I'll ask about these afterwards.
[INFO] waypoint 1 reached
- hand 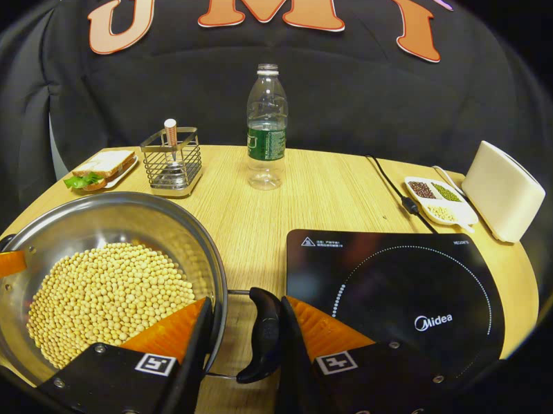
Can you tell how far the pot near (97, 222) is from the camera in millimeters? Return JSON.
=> {"answer_mm": 199}
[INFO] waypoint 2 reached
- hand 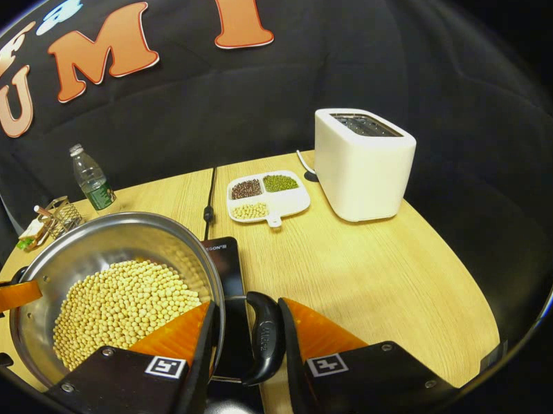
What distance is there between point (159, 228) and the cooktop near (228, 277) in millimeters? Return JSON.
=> {"answer_mm": 102}
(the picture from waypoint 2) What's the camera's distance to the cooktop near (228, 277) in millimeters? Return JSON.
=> {"answer_mm": 237}
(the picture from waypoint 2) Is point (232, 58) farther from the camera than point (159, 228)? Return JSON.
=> {"answer": true}
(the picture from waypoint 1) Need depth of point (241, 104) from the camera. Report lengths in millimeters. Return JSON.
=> {"answer_mm": 498}
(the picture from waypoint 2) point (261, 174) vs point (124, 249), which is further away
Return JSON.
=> {"answer": "point (261, 174)"}
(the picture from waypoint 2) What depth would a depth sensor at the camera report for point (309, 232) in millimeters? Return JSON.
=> {"answer_mm": 351}
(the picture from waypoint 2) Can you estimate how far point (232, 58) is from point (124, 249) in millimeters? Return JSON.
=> {"answer_mm": 536}
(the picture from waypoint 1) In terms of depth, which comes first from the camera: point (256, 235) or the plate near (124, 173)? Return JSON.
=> {"answer": "point (256, 235)"}
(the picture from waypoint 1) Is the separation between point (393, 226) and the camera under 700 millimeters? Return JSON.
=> {"answer": true}
